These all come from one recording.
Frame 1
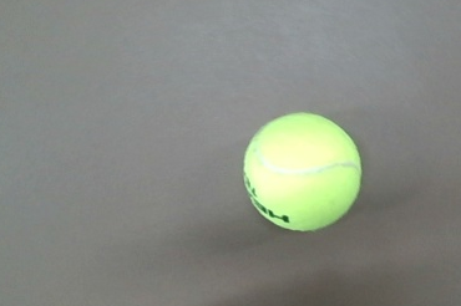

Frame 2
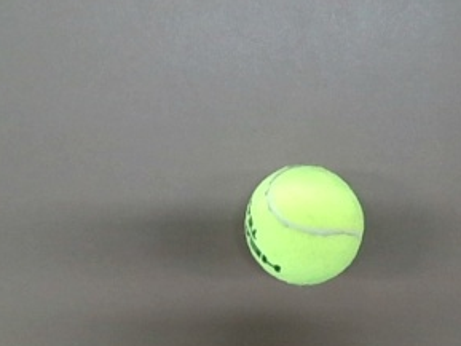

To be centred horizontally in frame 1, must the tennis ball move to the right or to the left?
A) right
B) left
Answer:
B)
